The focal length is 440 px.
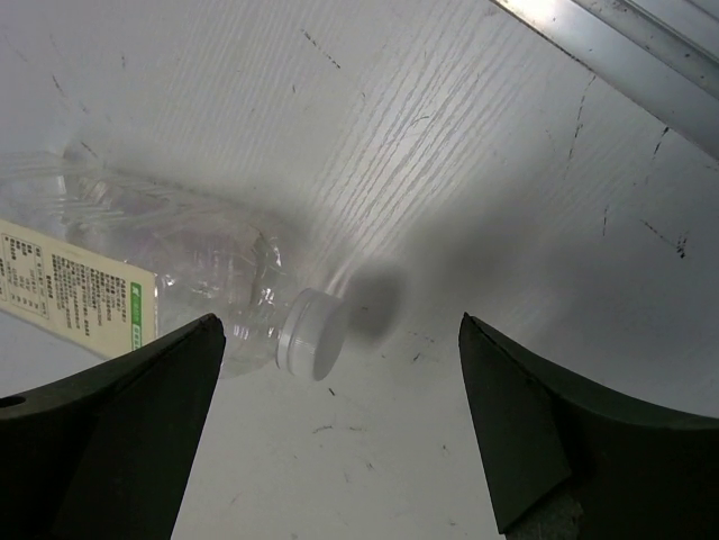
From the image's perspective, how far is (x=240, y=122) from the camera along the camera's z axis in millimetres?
228

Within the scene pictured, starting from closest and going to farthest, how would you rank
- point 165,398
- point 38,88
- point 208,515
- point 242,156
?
point 165,398
point 242,156
point 38,88
point 208,515

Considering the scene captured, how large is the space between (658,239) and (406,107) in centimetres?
11.7

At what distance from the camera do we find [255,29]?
21.0 centimetres

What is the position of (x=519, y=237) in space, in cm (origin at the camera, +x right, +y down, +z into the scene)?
(7.0, -1.7, 19.2)

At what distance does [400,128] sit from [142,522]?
0.17m

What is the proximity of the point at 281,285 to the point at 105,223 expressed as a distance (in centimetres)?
13.5

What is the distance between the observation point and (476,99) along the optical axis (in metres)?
0.18

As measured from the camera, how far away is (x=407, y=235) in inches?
8.33

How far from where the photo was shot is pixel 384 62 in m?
0.19

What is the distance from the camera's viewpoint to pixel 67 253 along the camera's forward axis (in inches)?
7.45

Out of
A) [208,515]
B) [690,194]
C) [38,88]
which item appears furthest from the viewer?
[208,515]

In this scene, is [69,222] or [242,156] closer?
[242,156]

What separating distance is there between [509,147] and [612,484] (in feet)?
0.49

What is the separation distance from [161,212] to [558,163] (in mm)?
217

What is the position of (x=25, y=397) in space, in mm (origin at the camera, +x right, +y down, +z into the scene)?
(-61, 22, 80)

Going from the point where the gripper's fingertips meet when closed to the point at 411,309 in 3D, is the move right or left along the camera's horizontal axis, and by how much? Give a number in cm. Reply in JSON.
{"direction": "right", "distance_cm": 3.2}

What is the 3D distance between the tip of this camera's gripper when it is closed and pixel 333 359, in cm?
6.7

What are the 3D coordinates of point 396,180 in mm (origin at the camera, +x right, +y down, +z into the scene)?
(17, -45, 206)

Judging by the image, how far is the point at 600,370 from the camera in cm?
19.6

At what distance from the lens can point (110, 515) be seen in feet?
0.28

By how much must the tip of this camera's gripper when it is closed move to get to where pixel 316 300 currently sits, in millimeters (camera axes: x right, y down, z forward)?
(-13, -6, 45)

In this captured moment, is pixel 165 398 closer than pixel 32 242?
Yes

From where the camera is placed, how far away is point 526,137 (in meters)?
0.18

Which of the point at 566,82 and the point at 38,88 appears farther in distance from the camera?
the point at 38,88

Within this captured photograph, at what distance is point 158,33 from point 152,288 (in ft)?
0.48

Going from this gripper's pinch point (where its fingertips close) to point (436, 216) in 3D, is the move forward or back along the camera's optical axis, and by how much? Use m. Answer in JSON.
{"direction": "forward", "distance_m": 0.054}
